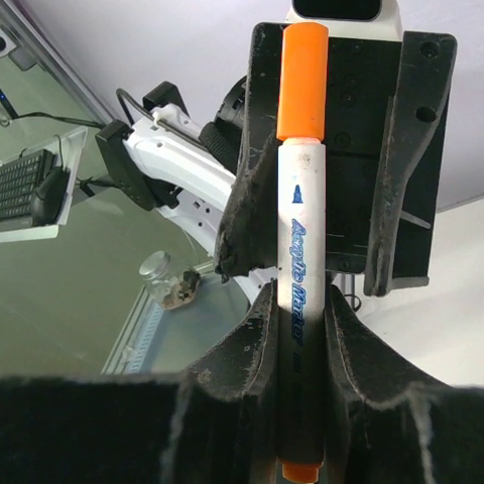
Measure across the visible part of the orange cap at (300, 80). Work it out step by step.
Physical size ≈ 1.2 cm
Edge pixels: (280, 80), (325, 82)
Size in pixels = √((325 − 280)² + (82 − 80)²) = 45 px
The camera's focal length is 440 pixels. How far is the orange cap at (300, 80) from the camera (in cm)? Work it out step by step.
Distance from the camera = focal length × physical size / size in pixels = 440 × 1.2 / 45 = 11.7 cm
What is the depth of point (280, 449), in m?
0.105
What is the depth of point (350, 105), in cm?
18.2
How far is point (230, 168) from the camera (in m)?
0.360
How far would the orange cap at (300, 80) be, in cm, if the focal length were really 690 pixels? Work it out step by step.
Distance from the camera = focal length × physical size / size in pixels = 690 × 1.2 / 45 = 18.4 cm
